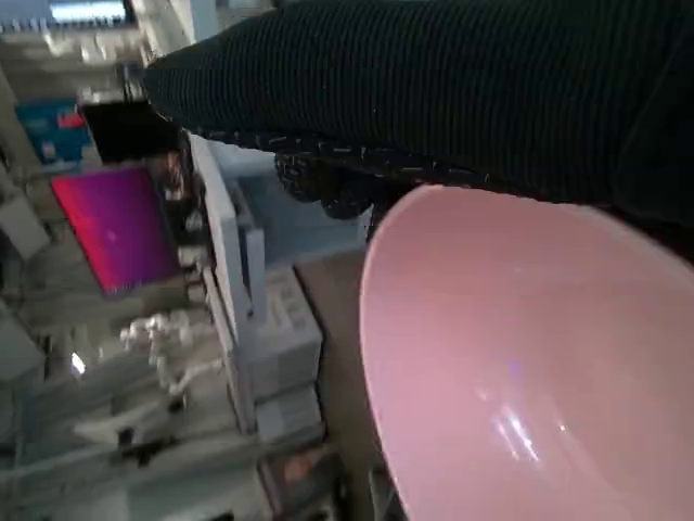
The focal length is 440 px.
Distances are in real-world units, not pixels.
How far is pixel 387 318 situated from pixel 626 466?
0.307 feet

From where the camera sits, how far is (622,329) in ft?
0.449

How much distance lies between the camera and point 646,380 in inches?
5.19

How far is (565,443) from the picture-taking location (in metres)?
0.165

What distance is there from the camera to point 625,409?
5.53 inches

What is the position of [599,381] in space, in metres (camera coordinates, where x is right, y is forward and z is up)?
(0.087, 0.149, -0.042)

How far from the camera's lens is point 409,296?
0.171 metres

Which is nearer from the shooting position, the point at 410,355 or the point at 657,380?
the point at 657,380

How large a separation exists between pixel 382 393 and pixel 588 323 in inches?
3.44

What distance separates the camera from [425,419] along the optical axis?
7.40 inches

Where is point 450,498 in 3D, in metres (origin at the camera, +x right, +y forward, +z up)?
(0.043, 0.178, -0.098)

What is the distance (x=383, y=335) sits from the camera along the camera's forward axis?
0.597 feet

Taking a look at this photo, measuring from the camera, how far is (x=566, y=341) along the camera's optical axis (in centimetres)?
15.7

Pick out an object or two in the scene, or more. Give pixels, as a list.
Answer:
- glove (455, 87)

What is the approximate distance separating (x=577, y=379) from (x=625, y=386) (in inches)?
0.73

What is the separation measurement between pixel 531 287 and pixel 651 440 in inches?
2.24

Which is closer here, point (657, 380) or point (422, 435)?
point (657, 380)
